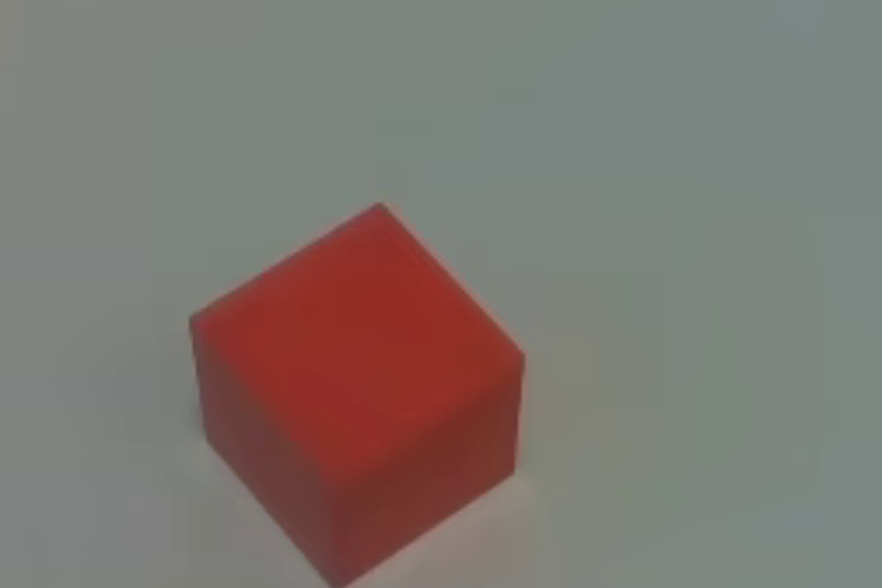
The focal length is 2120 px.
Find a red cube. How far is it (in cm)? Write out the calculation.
Pixel: (358, 397)
Opposite edges: (277, 266), (446, 515)
Size in pixels = √((446 - 277)² + (515 - 266)²) = 301 px
Real size ≈ 5.0 cm
Depth = focal length × real size / size in pixels = 2120 × 5.0 / 301 = 35.2 cm
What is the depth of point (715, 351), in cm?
38.5
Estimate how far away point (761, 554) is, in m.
0.363
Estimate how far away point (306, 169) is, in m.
0.399
